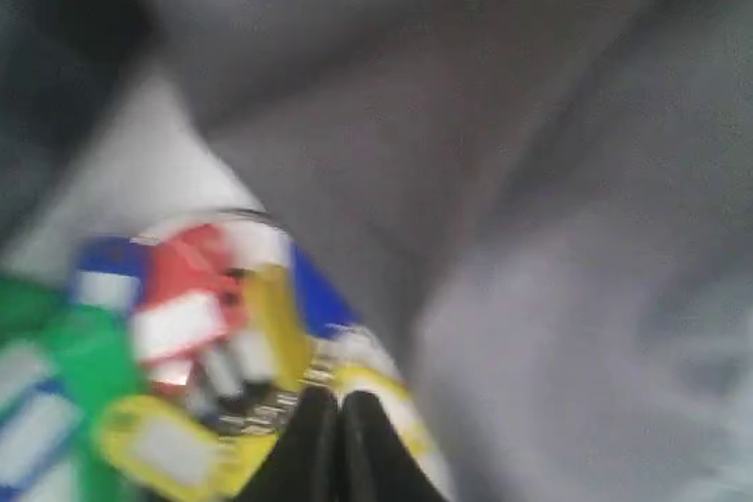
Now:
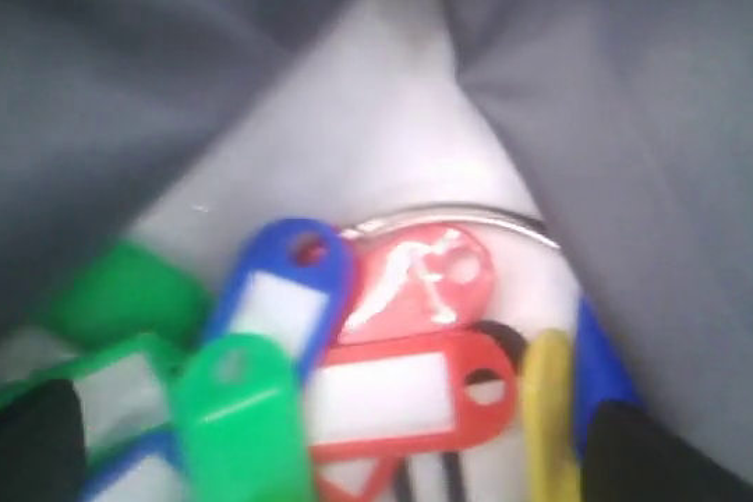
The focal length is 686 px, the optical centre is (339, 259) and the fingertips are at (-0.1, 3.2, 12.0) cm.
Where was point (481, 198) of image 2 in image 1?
[227, 204]
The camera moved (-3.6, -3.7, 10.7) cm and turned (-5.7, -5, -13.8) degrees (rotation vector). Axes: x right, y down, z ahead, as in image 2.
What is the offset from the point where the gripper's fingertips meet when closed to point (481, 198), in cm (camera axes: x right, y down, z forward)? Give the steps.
Match in image 1: (227, 204)
Lens distortion: small
With the camera's turn undone = (227, 204) rotated by (5.7, 5, 13.8) degrees = (311, 118)
Disparity in x = 311 - 481 = -170 px
Pixels from centre = 311 - 339 = -28 px
Depth = (focal length * move right - pixels from centre * move ahead) / disparity = (686 * (-3.6) - (-28) * 10.7) / (-170) = (-2469.6 - (-299.6)) / (-170) = -2170 / (-170) = 12.8 cm
Right of the camera = (x - centre x) * depth / focal length = (481 - 339) * 12.8 / 686 = 2.6 cm
Down from the camera = (y - centre y) * depth / focal length = (198 - 259) * 12.8 / 686 = -1.1 cm
From the fingertips = (right, down, depth) - fingertips = (2.6, -1.1, 12.8) - (-0.1, 3.2, 12.0) = (2.7, -4.3, 0.8) cm
Would the fingertips close on that exact spot? no
